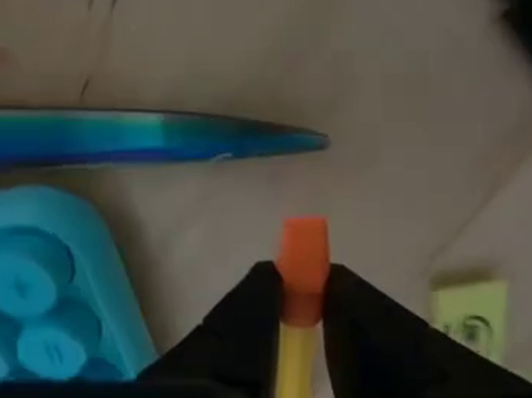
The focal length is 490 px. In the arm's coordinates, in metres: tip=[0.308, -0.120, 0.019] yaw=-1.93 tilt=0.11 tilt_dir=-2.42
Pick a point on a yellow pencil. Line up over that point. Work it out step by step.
Yellow pencil: at (294, 337)
Spot straight below the gripper: (307, 290)
Error right in the picture ≈ -0.003 m
Error up in the picture ≈ -0.006 m
Picture right, in the arm's axes = (cos(yaw), sin(yaw)) = (cos(-1.93), sin(-1.93)) = (-0.352, -0.936)
Picture up, in the arm's axes = (-sin(yaw), cos(yaw)) = (0.936, -0.352)
Move = error right × picture right + error up × picture up = -0.003 × (-0.352, -0.936) + (-0.006) × (0.936, -0.352) = (-0.005, 0.005) m
Target = tip + move = (0.308, -0.120) + (-0.005, 0.005) = (0.303, -0.115) m
Distance to move = √((-0.005)² + 0.005²) = 0.007 m
Lined up before moving (within 0.02 m)? 0.007 < 0.02, so yes
